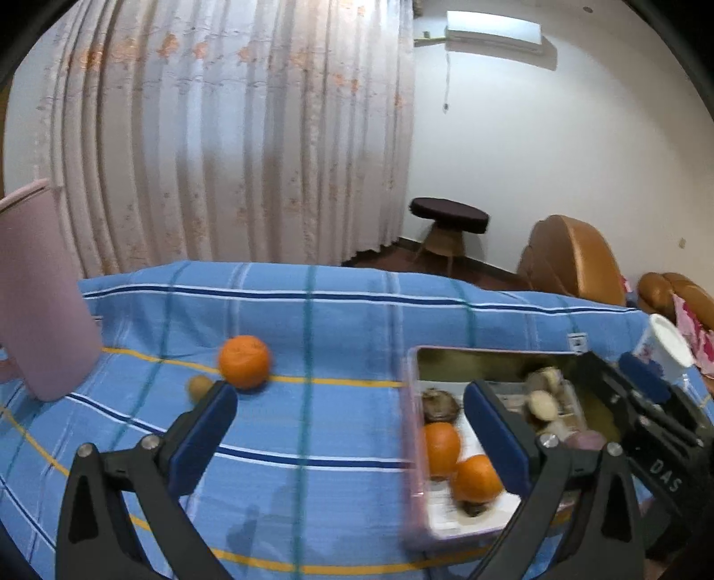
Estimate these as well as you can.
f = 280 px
the spot at (309, 253) or the spot at (455, 327) nearer to camera Answer: the spot at (455, 327)
i need the depth for the spot at (454, 123)
A rough figure will do. Answer: 1.81 meters
The spot at (418, 142) is less than 3 meters from camera, true? Answer: yep
The spot at (121, 389) is how far from the camera? A rough figure will do. Answer: 0.19 meters
I want to know how far the spot at (259, 480) is from the camera. A rough figure will do. Answer: 0.15 meters
Compute the depth of the spot at (383, 460) in camera coordinates. A rough figure will do. Answer: 0.17 meters
